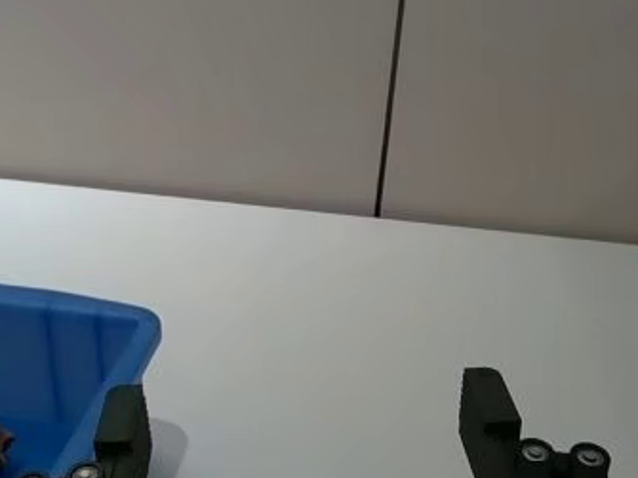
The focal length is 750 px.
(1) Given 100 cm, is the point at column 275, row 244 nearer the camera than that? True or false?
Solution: True.
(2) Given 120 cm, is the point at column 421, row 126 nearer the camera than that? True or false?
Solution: True.
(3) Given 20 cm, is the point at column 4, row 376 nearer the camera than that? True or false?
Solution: False.
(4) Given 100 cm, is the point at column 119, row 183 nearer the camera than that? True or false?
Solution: True.
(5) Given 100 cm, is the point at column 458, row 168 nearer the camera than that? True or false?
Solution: True.
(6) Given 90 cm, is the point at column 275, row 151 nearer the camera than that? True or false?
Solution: True.
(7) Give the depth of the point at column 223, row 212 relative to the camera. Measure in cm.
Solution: 56.2 cm.
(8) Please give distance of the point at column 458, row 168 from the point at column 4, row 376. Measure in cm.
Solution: 34.2 cm.
